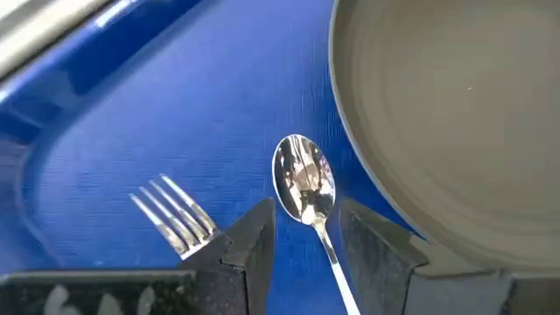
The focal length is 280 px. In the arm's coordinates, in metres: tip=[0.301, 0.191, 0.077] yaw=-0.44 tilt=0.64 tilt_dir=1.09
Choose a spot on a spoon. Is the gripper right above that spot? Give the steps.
Spoon: pixel (304, 178)
Where the gripper would land: (296, 223)
Offset right in the picture ~ 0.006 m
Offset up in the picture ~ 0.026 m
Picture right, in the arm's axes = (cos(yaw), sin(yaw)) = (cos(-0.44), sin(-0.44)) = (0.905, -0.426)
Picture up, in the arm's axes = (-sin(yaw), cos(yaw)) = (0.426, 0.905)
Move = offset right * picture right + offset up * picture up = 0.006 * (0.905, -0.426) + 0.026 * (0.426, 0.905) = (0.017, 0.021) m
Goal = tip + move = (0.301, 0.191) + (0.017, 0.021) = (0.318, 0.212) m
Distance to move = sqrt(0.017**2 + 0.021**2) = 0.027 m
Lined up (within 0.02 m)? 0.027 >= 0.02, so no
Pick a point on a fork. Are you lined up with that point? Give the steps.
Fork: pixel (190, 241)
Where the gripper would land: (296, 223)
Offset right in the picture ~ -0.067 m
Offset up in the picture ~ -0.012 m
Picture right, in the arm's axes = (cos(yaw), sin(yaw)) = (cos(-0.44), sin(-0.44)) = (0.905, -0.426)
Picture up, in the arm's axes = (-sin(yaw), cos(yaw)) = (0.426, 0.905)
Move = offset right * picture right + offset up * picture up = -0.067 * (0.905, -0.426) + (-0.012) * (0.426, 0.905) = (-0.066, 0.018) m
Goal = tip + move = (0.301, 0.191) + (-0.066, 0.018) = (0.235, 0.209) m
Distance to move = sqrt((-0.066)**2 + 0.018**2) = 0.068 m
Lined up (within 0.02 m)? 0.068 >= 0.02, so no
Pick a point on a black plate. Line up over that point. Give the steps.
Black plate: pixel (455, 131)
Where the gripper would land: (296, 223)
Offset right in the picture ~ 0.111 m
Offset up in the picture ~ 0.061 m
Picture right, in the arm's axes = (cos(yaw), sin(yaw)) = (cos(-0.44), sin(-0.44)) = (0.905, -0.426)
Picture up, in the arm's axes = (-sin(yaw), cos(yaw)) = (0.426, 0.905)
Move = offset right * picture right + offset up * picture up = 0.111 * (0.905, -0.426) + 0.061 * (0.426, 0.905) = (0.126, 0.008) m
Goal = tip + move = (0.301, 0.191) + (0.126, 0.008) = (0.427, 0.199) m
Distance to move = sqrt(0.126**2 + 0.008**2) = 0.126 m
Lined up to begin with (within 0.02 m)? 0.126 >= 0.02, so no
